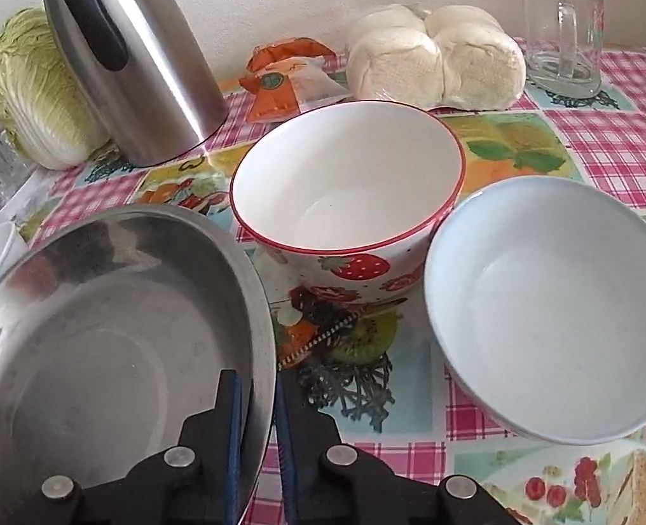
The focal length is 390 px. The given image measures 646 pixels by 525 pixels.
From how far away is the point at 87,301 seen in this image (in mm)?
194

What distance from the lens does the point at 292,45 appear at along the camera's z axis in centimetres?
36.2

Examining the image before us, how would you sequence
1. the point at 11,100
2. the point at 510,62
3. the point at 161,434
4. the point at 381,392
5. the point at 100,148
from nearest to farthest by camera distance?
the point at 161,434
the point at 381,392
the point at 510,62
the point at 11,100
the point at 100,148

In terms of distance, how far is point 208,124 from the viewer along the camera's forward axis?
355 mm

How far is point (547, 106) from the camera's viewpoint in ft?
0.913

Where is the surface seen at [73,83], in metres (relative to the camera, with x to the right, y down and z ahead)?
(-0.261, -0.202, 0.329)

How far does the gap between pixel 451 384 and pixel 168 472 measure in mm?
131

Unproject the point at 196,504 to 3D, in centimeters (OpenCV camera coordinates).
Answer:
(-2.3, 4.8, 6.3)

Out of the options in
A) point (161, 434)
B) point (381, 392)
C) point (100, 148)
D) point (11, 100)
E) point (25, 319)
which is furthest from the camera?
point (100, 148)

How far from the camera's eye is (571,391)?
125 mm

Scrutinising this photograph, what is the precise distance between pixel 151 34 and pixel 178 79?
0.171 feet

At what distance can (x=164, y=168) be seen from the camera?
343 millimetres

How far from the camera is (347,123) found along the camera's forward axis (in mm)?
217

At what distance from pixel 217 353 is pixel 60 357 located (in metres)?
0.103

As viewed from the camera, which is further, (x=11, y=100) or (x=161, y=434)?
(x=11, y=100)

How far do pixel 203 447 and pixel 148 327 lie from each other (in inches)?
4.54

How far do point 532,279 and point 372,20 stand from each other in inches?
9.83

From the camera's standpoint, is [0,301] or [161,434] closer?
[161,434]

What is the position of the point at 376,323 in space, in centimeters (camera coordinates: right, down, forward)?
(2.7, 3.0, 19.1)

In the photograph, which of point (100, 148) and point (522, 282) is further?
point (100, 148)

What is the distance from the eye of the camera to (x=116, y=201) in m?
0.320

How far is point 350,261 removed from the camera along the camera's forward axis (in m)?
0.148

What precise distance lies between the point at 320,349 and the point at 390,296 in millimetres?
43
